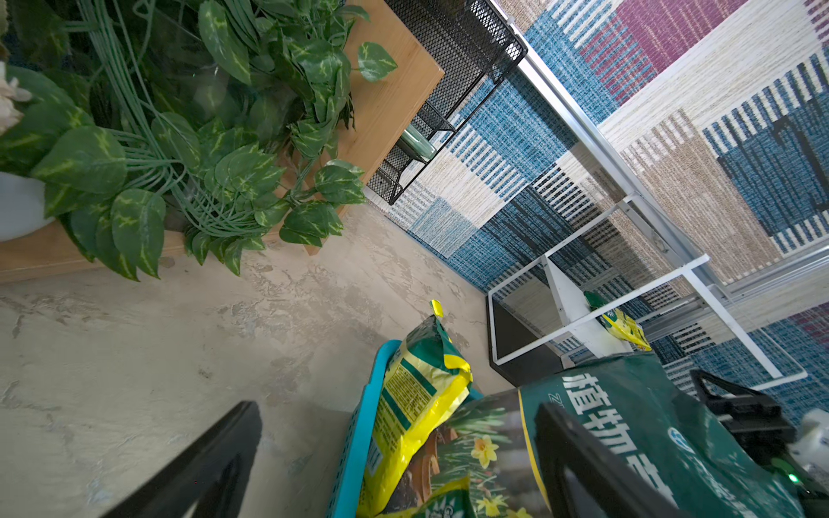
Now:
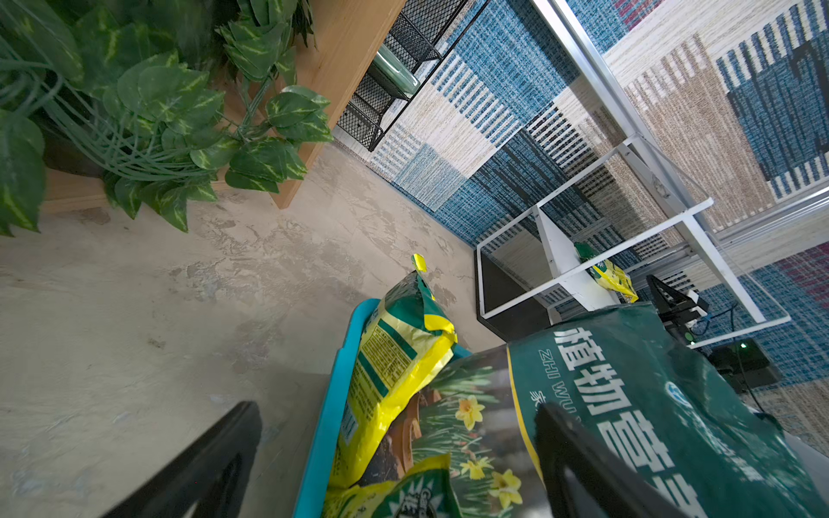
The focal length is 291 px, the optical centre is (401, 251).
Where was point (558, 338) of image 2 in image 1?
[567, 383]
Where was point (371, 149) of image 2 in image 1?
[391, 202]
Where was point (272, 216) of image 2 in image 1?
[303, 261]
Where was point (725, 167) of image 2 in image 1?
[726, 223]
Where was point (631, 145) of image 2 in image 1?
[631, 202]
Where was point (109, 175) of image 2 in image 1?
[192, 231]
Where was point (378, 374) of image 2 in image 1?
[401, 409]
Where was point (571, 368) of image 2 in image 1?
[580, 412]
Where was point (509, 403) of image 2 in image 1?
[522, 444]
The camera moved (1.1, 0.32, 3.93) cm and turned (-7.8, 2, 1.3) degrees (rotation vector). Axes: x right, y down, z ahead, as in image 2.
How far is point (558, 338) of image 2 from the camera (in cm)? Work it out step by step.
Match in image 1: (567, 383)
Lens distortion: small, but non-square pixels can throw off triangulation
Estimated depth: about 26.3 cm
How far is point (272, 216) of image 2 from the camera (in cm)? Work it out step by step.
Match in image 1: (303, 261)
Lens distortion: small
Without the rotation = (303, 261) rotated by (7.8, -2, -1.3) degrees = (291, 224)
Parallax in x = 291 - 272 = 19 px
Pixels from centre = 291 - 401 = -110 px
Depth = (focal length * move right - pixels from centre * move ahead) / parallax = (291 * 1.1 - (-110) * 3.93) / 19 = (320.1 - (-432.3)) / 19 = 752.4 / 19 = 39.6 cm
